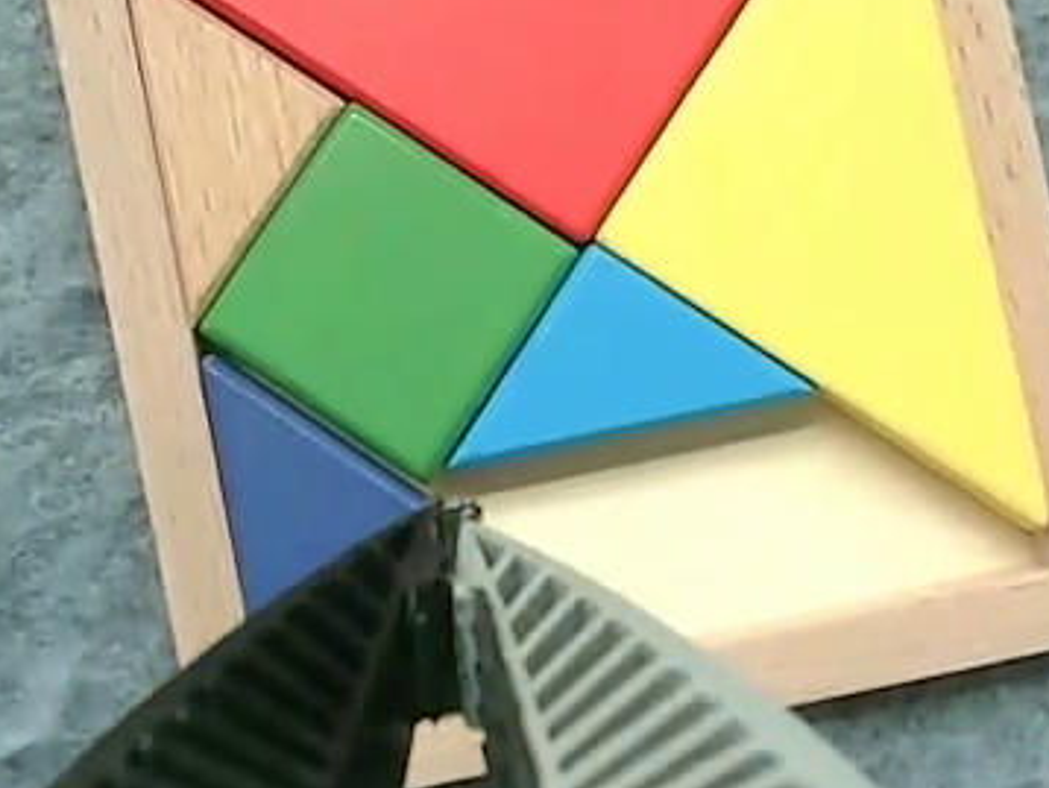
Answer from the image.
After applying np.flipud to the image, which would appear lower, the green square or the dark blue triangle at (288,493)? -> the green square
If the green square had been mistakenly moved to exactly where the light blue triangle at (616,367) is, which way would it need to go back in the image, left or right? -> left
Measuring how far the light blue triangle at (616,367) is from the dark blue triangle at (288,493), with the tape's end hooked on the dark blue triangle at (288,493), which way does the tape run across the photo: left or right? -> right
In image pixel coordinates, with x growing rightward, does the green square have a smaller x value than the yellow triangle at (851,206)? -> yes
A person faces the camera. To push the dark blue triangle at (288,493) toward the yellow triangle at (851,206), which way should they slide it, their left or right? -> left
